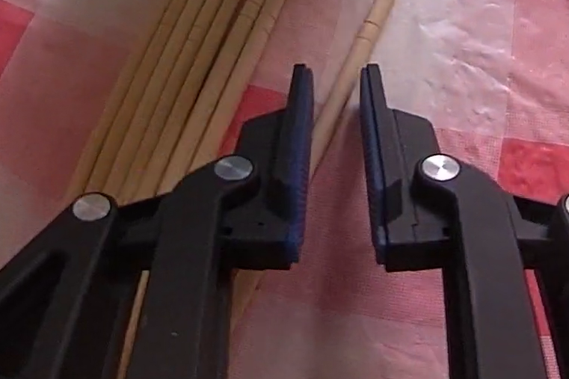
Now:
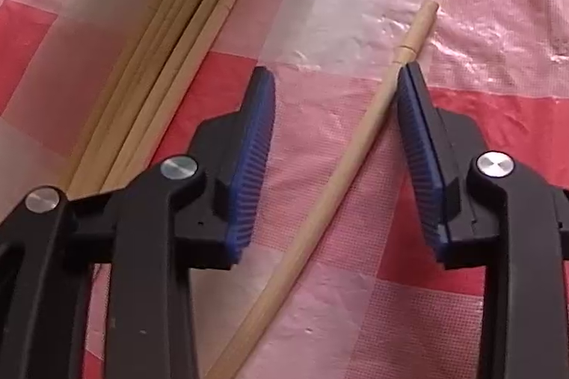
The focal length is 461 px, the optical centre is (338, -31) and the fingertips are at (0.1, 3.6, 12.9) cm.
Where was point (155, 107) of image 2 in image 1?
[192, 152]
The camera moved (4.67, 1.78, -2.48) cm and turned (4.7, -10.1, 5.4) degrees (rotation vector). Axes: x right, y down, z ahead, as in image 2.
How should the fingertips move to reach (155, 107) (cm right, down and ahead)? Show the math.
Match in image 1: (192, 152)
Lens distortion: significant, but it mostly cancels in the depth
Without the rotation = (192, 152) rotated by (-4.7, 10.1, -5.4) degrees = (293, 199)
Disparity in x = 293 - 155 = 138 px
Pixels from centre = 293 - 338 = -45 px
Depth = (focal length × move right - pixels from centre × move ahead) / disparity = (461 × 4.67 - (-45) × (-2.48)) / 138 = (2152.87 - 111.6) / 138 = 2041.27 / 138 = 14.8 cm
Right of the camera ≈ -6.4 cm
Down from the camera ≈ 4.9 cm
From the fingertips = (right, down, depth) - fingertips = (-6.4, 4.9, 14.8) - (0.1, 3.6, 12.9) = (-6.5, 1.3, 1.9) cm
Between the fingers? no
